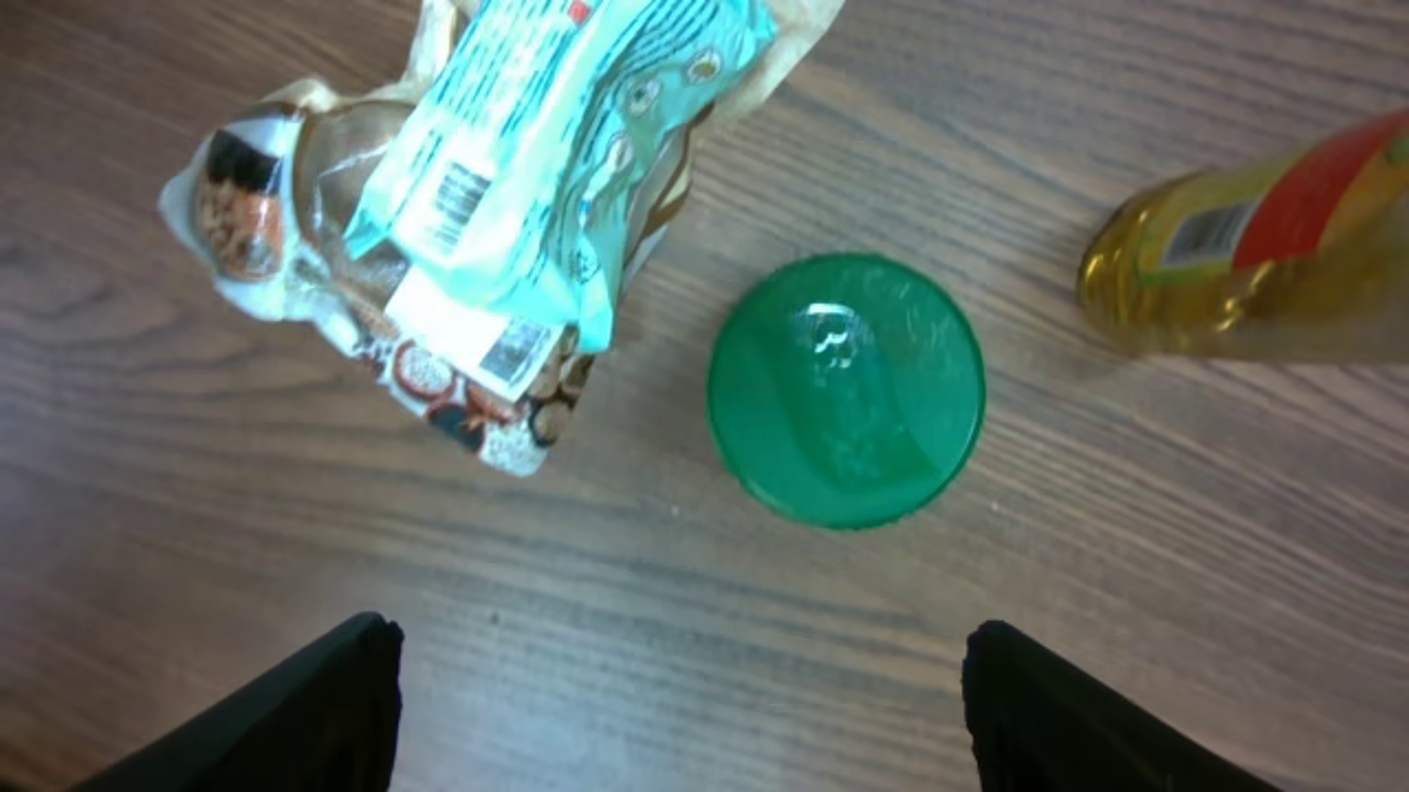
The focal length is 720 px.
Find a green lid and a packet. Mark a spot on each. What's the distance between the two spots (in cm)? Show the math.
Green lid: at (848, 361), depth ≈ 16.3 cm
Packet: at (476, 355), depth ≈ 22.4 cm
Gap across the image ≈ 10.4 cm
Depth gap = 22.4 − 16.3 = 6.1 cm
Total distance = √(gap across the image² + depth gap²) = √(10.4² + 6.1²) = 12.1 cm
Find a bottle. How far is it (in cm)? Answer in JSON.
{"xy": [1244, 265], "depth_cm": 16.1}
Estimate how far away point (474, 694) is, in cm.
26.7
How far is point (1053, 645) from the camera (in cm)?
25.1
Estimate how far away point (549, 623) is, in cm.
26.3
